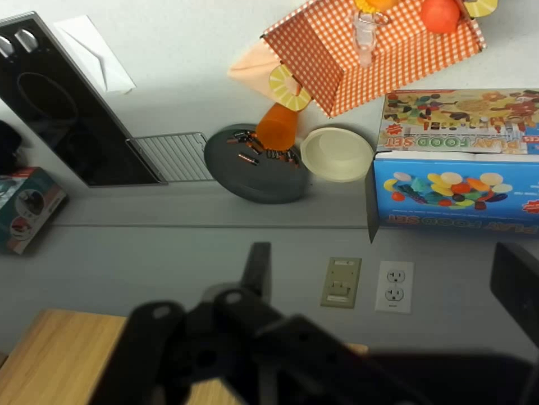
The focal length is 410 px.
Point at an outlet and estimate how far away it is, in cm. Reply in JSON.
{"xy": [394, 287], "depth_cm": 82.2}
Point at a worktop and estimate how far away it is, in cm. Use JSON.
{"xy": [181, 67], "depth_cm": 85.1}
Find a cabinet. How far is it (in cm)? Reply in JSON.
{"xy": [75, 343], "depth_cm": 49.8}
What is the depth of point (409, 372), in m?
0.088
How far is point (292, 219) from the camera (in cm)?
102.0
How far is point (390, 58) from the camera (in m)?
0.689
